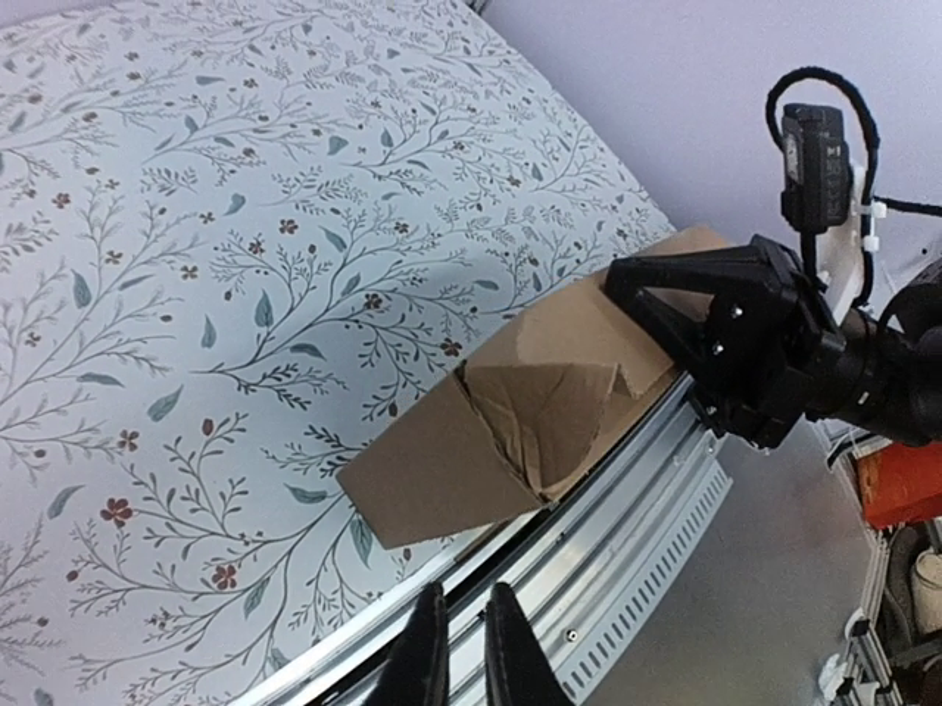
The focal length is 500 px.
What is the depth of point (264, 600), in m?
0.260
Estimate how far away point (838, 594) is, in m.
0.521
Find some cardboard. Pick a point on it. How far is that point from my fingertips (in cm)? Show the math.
Where the fingertips would meet: pixel (467, 604), depth ~ 9.3 cm
Cardboard: pixel (508, 433), depth ~ 17.4 cm
Ahead = object depth - fingertip depth = 17.4 - 9.3 = 8.1 cm
Right of the fingertips ~ 1.5 cm
Down from the fingertips ~ -2.2 cm
Distance = sqrt(ahead**2 + right**2 + down**2) = sqrt(8.1**2 + 1.5**2 + (-2.2)**2) = 8.5 cm
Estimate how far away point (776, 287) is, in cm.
18.2
